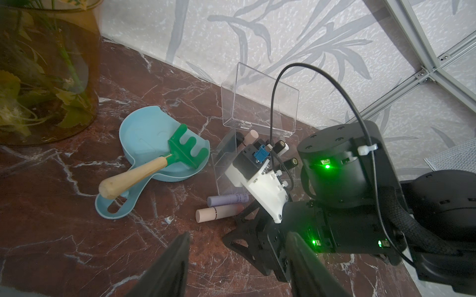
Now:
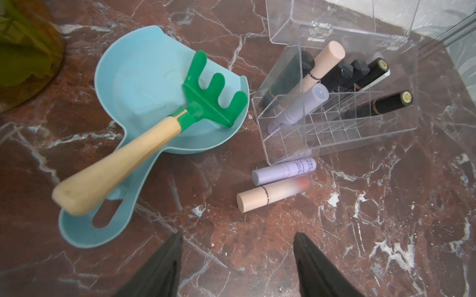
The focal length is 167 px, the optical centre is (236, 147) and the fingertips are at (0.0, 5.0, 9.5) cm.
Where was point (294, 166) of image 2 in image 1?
[235, 197]
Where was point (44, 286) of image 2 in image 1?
[54, 257]
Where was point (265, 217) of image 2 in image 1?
[213, 230]
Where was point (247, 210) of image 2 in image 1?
[202, 221]
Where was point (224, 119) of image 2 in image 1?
[193, 164]
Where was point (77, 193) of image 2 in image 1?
[115, 185]
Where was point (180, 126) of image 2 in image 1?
[167, 162]
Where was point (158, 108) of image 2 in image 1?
[150, 152]
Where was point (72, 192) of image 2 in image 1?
[113, 183]
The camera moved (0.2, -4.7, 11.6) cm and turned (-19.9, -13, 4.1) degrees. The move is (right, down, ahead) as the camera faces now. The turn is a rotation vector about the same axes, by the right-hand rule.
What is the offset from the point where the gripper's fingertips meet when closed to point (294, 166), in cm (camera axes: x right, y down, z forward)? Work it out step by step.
Match in image 1: (235, 197)
Lens distortion: small, but non-square pixels can throw off triangulation
Depth by eye ≈ 19.3 cm
Right of the camera = (x - centre x) · depth / focal length = (294 - 236) · 19.3 / 167 = 6.7 cm
Down from the camera = (y - centre y) · depth / focal length = (166 - 147) · 19.3 / 167 = 2.2 cm
From the fingertips = (right, down, depth) - fingertips = (6.7, 2.2, 19.3) - (0.0, 5.0, 9.5) = (6.7, -2.8, 9.8) cm
Between the fingers? no
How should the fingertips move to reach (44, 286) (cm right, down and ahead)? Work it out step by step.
Match in image 1: (54, 257)
Lens distortion: small
With the camera's turn undone = (54, 257) rotated by (19.9, 13, -4.1) degrees = (142, 184)
Disparity in y = 184 - 286 = -102 px
Pixels from centre = 184 - 147 = 37 px
Depth = (focal length · move down - pixels from centre · move ahead) / disparity = (167 · (-4.7) - 37 · 11.6) / (-102) = (-784.9 - 429.2) / (-102) = -1214.1 / (-102) = 11.9 cm
Right of the camera ≈ -13.7 cm
Down from the camera ≈ 9.3 cm
From the fingertips = (right, down, depth) - fingertips = (-13.7, 9.3, 11.9) - (0.0, 5.0, 9.5) = (-13.7, 4.3, 2.4) cm
Between the fingers? no
